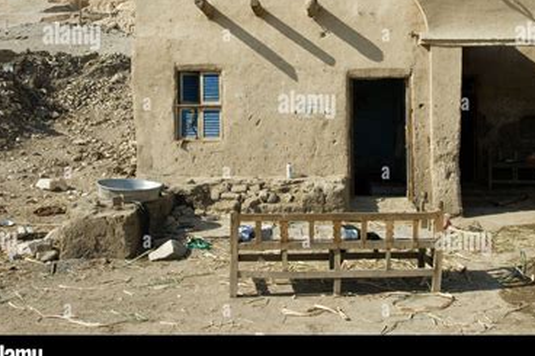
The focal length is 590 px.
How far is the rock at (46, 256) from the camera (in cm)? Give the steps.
Opposite edges: (37, 258), (58, 254)
True span ≈ 29.8 cm
Span in the image = sqrt((58 - 37)^2 + (258 - 254)^2) = 21 px
Depth = focal length * true span / span in the image = 590 * 29.8 / 21 = 837.2 cm
